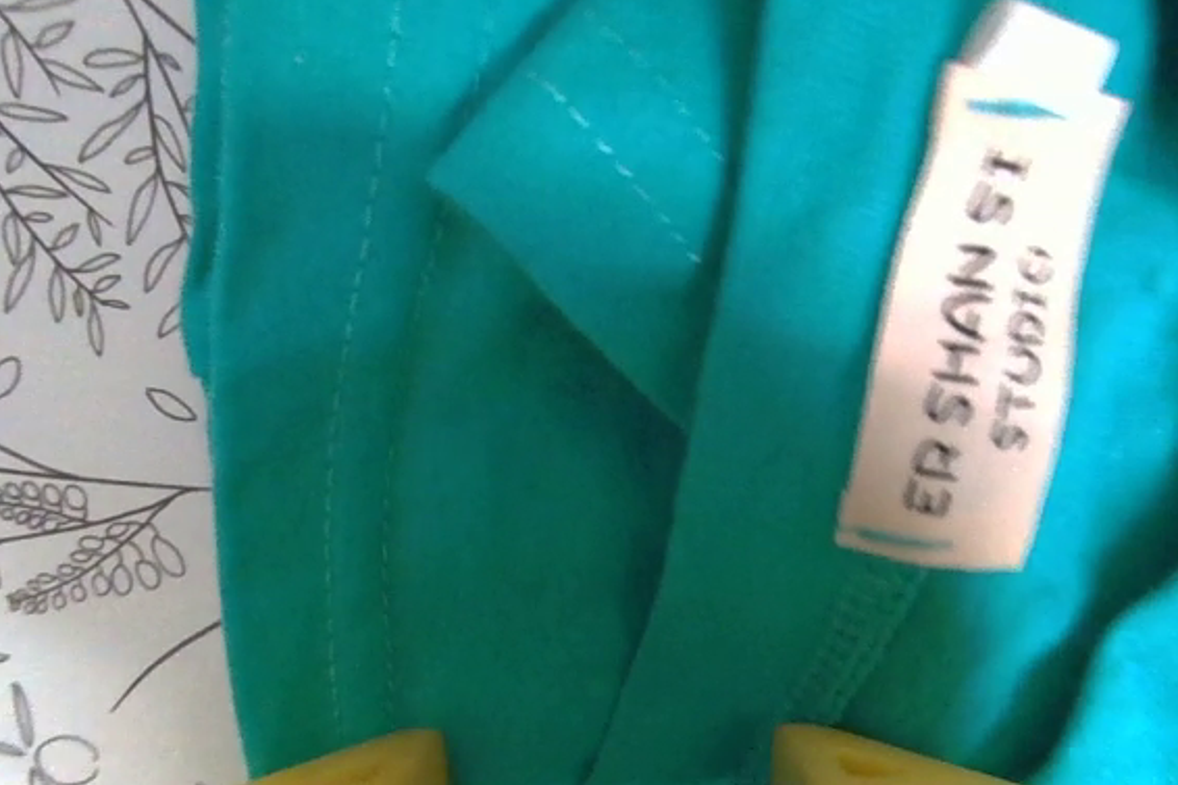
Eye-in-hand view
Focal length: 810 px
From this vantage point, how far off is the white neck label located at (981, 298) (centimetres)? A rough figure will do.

8 cm

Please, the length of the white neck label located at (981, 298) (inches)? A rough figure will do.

2 in

